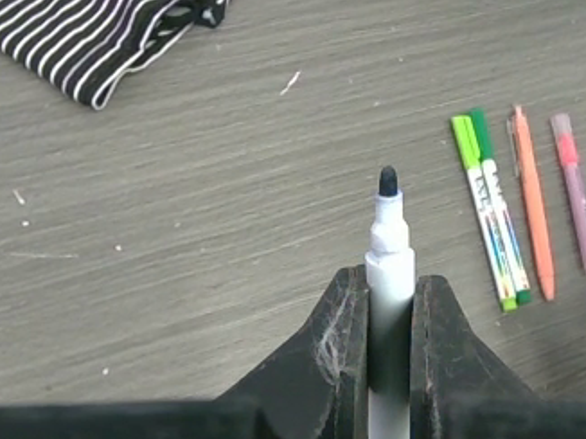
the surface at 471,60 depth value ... 51.1 cm
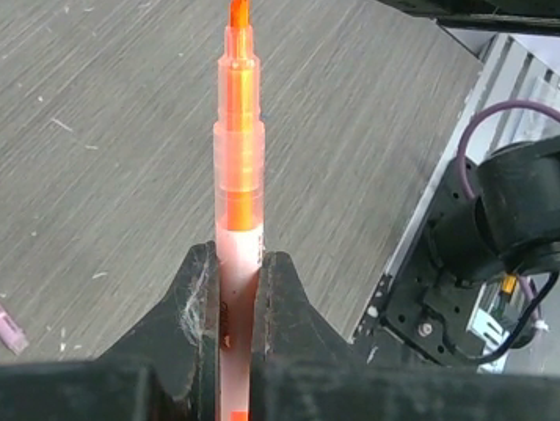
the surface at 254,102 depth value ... 11.5 cm
